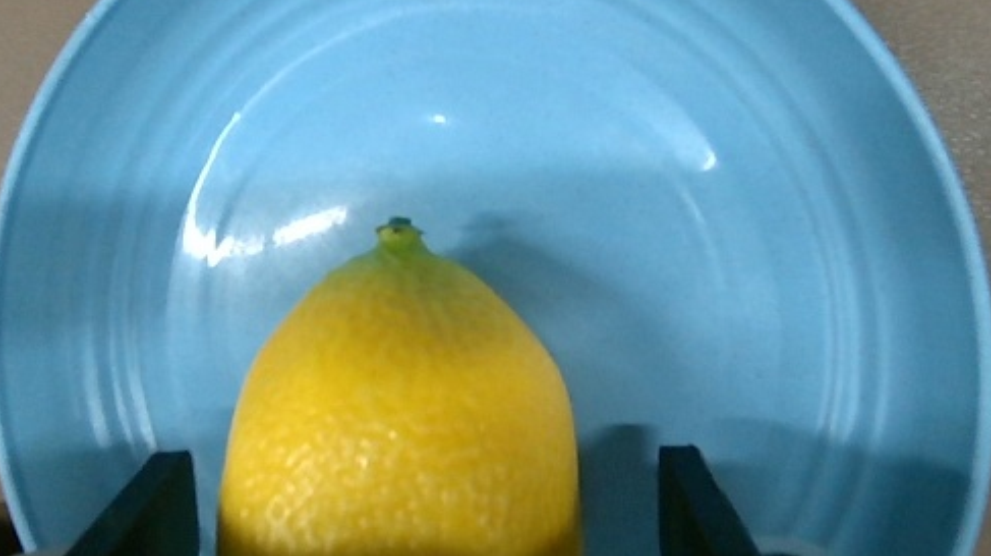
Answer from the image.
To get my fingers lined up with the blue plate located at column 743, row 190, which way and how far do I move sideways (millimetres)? right 62 millimetres
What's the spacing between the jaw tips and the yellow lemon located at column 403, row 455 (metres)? around 0.056 metres
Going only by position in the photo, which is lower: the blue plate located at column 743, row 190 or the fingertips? the fingertips
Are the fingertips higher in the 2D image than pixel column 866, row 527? yes
